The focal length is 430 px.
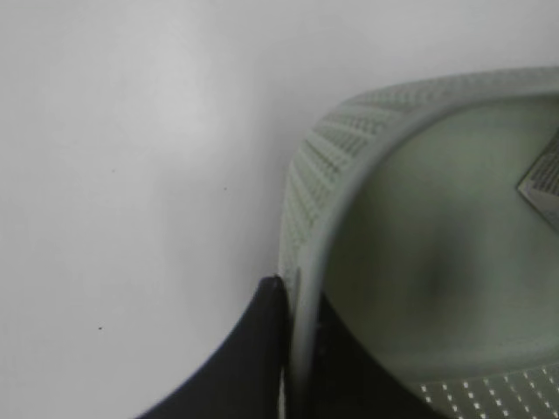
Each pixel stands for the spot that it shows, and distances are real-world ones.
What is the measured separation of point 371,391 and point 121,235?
18.3 centimetres

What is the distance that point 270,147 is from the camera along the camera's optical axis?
22.0cm

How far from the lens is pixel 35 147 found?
209mm

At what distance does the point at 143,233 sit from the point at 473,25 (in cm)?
19.6

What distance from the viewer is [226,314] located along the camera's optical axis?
23.8 centimetres

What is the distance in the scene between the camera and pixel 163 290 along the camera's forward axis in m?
0.232

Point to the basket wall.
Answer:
[306,201]

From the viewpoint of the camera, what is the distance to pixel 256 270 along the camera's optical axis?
23.4cm

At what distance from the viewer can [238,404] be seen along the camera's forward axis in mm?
65

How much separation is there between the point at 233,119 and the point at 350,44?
68mm

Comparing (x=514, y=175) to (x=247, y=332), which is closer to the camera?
(x=247, y=332)

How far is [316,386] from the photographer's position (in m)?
0.073

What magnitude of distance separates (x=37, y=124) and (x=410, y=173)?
176 mm

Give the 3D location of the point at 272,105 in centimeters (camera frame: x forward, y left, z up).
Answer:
(21.5, 0.5, 4.6)

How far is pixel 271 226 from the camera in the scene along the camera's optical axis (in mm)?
229

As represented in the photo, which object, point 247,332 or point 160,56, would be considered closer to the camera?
point 247,332

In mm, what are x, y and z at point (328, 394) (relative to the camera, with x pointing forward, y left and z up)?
(68, -7, -31)

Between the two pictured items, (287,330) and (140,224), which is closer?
(287,330)
